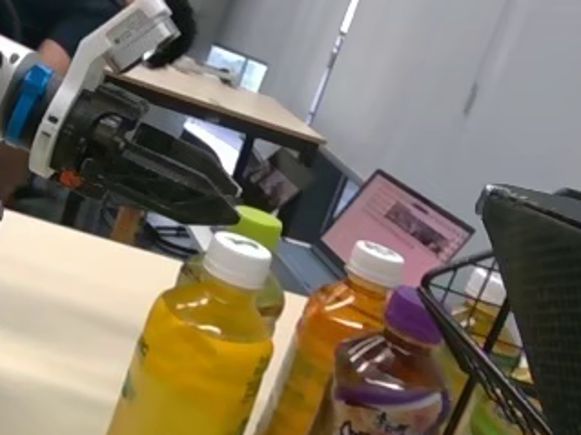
what depth is the point at (x=363, y=403) at
Answer: 0.355 meters.
how far away is the point at (x=505, y=42) from the camera in this shot
Answer: 1.452 meters.
Need depth of the point at (x=224, y=237) from the camera.
Answer: 0.335 meters.
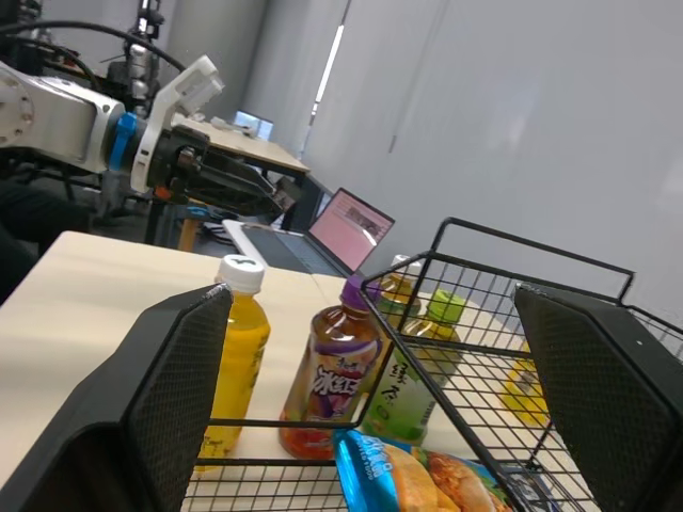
what depth is the point at (x=283, y=437) at
Answer: 0.345 meters.
how far away is the point at (x=407, y=120) from the camera in this shot
Answer: 1.421 meters.
Need depth of the point at (x=559, y=385) from the camera.
Answer: 0.084 meters.
